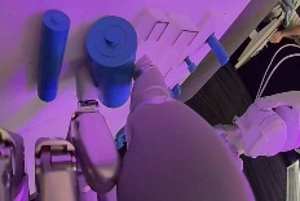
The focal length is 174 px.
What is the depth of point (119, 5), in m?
0.111
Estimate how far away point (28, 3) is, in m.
0.071
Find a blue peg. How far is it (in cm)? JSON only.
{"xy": [53, 54], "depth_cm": 8.7}
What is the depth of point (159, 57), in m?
0.177
